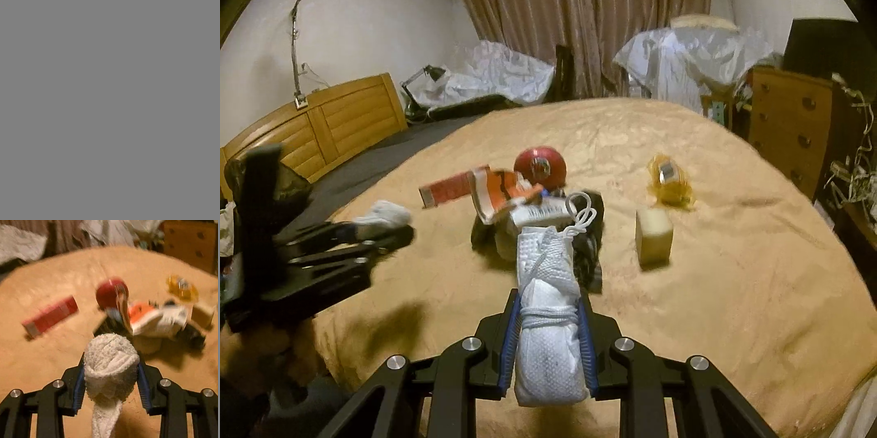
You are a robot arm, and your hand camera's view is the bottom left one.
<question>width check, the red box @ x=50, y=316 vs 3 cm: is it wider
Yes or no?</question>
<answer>yes</answer>
